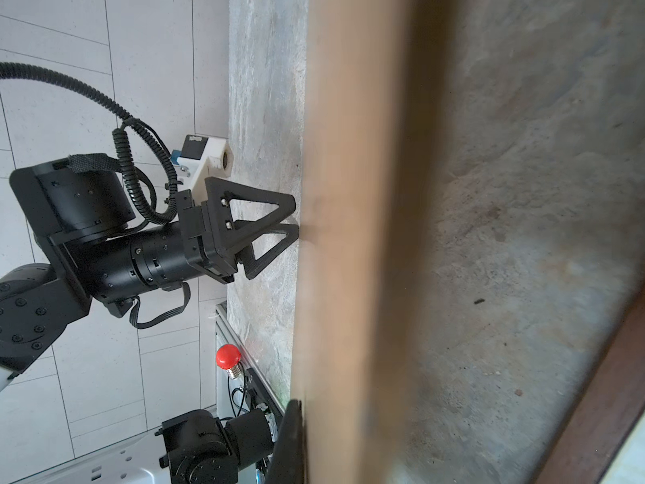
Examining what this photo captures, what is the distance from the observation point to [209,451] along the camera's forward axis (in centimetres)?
32.1

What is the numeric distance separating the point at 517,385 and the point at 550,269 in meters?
0.06

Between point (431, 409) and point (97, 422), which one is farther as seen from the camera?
point (97, 422)

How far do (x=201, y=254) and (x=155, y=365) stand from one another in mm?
555

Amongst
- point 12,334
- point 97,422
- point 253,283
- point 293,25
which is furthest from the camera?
point 97,422

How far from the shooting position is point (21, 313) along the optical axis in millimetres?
217

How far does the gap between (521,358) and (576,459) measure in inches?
1.82

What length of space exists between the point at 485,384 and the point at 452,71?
0.18m

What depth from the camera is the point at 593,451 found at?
0.12 meters

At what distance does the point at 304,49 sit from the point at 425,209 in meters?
0.22

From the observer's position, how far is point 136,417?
628mm

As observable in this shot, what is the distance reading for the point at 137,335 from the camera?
586 millimetres

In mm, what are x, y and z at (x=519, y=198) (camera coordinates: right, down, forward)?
(104, -21, 148)

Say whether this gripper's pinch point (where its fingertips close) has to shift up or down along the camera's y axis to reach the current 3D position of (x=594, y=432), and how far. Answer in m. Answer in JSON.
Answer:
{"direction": "down", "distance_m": 0.027}

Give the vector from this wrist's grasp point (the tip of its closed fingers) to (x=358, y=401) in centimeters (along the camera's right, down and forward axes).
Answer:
(3.3, 6.2, 11.8)

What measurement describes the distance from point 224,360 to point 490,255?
1.625 ft

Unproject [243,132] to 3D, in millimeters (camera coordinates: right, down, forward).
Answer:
(-132, -168, 458)

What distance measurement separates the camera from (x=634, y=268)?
0.12m

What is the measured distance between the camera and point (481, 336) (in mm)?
164

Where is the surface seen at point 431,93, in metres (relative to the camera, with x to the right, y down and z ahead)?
(0.070, -0.090, 0.185)

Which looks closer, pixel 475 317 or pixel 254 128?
pixel 475 317

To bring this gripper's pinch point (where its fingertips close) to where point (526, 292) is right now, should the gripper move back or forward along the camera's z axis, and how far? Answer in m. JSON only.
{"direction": "forward", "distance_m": 0.055}

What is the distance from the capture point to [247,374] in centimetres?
48.0

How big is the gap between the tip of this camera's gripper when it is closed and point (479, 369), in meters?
0.13

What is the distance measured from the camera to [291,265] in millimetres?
350

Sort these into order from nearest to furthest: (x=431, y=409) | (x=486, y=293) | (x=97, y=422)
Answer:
(x=486, y=293)
(x=431, y=409)
(x=97, y=422)

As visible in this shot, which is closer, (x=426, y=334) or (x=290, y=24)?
(x=426, y=334)
